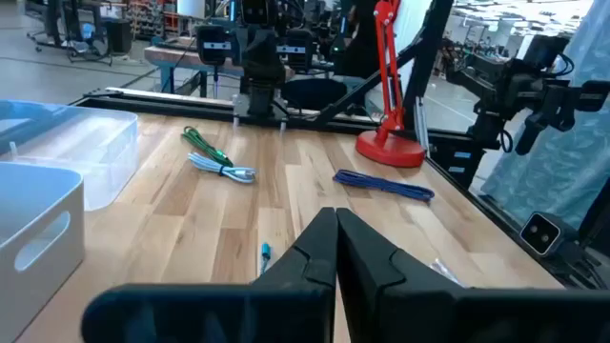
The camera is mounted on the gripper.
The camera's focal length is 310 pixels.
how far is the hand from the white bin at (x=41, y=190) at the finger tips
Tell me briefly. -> approx 0.303 meters
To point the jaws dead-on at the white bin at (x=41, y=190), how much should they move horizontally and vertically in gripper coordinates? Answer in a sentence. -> Shift 0.253 meters to the left and 0.053 meters down.
